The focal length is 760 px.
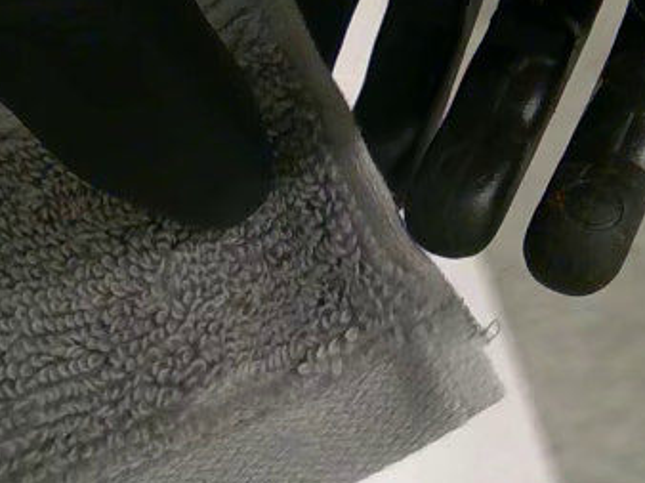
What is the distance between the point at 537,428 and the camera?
0.578 metres

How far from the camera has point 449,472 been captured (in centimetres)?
40.4

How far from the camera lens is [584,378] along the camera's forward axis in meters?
0.564

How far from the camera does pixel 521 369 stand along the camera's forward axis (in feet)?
1.910

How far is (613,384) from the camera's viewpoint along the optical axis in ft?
1.822

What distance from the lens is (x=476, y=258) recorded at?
57.5cm
